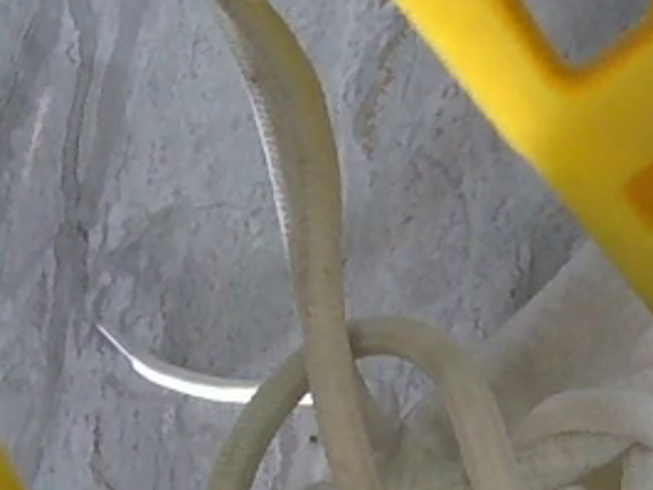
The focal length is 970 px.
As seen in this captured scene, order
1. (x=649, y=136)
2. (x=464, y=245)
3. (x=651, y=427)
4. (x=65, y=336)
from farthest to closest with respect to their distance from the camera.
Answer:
(x=65, y=336) > (x=464, y=245) > (x=651, y=427) > (x=649, y=136)

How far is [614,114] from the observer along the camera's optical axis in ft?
0.212

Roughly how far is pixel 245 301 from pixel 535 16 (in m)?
0.094

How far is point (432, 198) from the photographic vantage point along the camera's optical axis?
0.205m

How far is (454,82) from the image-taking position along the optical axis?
210 mm

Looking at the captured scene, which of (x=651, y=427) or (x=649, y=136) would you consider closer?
(x=649, y=136)

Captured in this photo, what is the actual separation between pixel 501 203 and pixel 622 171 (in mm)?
128

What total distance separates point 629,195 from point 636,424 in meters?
0.045

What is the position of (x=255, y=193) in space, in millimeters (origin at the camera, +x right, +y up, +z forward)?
(-16, 13, 240)

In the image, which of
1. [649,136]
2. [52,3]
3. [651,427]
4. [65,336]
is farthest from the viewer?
[52,3]

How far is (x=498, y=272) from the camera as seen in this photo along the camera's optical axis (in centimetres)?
19.0

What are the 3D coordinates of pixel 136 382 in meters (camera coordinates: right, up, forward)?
(-0.045, -0.033, 0.247)

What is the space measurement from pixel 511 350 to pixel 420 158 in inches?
3.38

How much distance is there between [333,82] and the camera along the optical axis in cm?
23.3

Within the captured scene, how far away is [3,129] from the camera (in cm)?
31.7

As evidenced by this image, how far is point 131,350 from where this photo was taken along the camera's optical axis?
251mm

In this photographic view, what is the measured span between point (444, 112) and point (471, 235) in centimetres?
3.1

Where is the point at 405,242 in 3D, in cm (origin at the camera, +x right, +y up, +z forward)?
(1.7, 0.1, 20.7)

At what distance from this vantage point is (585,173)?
0.067 m

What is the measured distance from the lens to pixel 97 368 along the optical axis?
0.257 meters

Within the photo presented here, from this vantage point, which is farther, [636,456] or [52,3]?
[52,3]

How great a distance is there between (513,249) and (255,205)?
7.3 centimetres
